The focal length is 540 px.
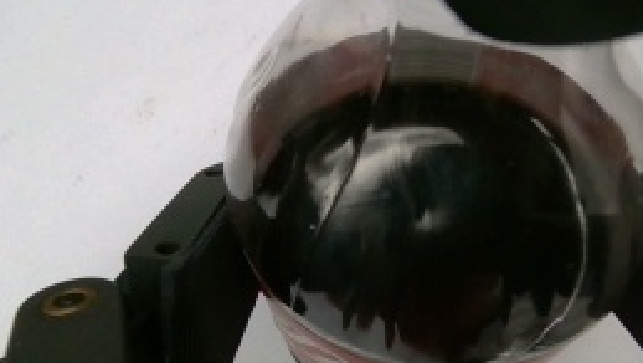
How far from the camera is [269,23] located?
10.49 inches

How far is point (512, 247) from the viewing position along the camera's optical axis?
63 mm

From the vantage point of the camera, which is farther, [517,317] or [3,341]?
[3,341]

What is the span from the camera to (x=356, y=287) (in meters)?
0.067

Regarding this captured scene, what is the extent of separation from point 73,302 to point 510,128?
61mm

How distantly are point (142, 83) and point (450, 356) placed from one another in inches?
8.61

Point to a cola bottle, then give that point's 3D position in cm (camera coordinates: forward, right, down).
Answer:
[433,227], at (6.3, 1.3, 0.5)

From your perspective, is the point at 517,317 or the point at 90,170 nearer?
the point at 517,317

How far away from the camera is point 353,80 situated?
0.068m

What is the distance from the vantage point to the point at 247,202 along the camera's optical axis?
0.079 m

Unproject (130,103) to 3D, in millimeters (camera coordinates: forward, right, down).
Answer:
(248, -82, -34)

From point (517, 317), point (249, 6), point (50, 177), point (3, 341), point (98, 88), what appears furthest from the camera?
point (249, 6)

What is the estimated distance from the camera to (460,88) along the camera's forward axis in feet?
0.210

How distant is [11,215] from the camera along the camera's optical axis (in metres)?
0.225

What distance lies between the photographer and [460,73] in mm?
64

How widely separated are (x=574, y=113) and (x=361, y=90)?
0.027 m

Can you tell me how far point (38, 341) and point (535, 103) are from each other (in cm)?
6.5

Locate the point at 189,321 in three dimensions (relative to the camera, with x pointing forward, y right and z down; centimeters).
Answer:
(7.7, -1.8, 2.0)
